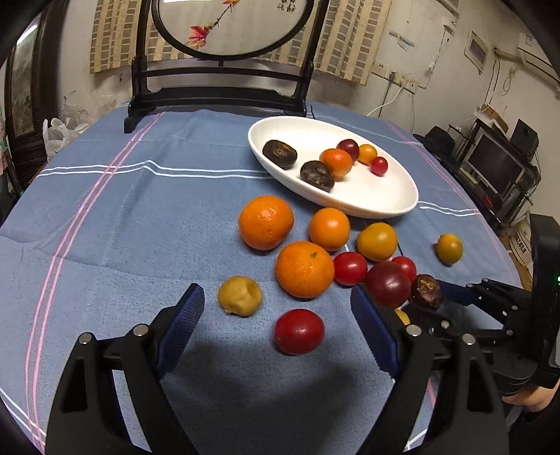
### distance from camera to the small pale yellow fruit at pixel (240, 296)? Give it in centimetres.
~12.9 cm.

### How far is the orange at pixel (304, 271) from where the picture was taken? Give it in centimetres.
~14.1 cm.

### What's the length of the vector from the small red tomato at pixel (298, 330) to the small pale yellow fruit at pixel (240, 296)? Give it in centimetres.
~4.2 cm.

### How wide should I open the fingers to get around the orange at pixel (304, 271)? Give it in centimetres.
~4.2 cm.

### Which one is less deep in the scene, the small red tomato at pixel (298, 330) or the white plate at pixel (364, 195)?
The small red tomato.

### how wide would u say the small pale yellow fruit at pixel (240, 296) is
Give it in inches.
~1.1 in.

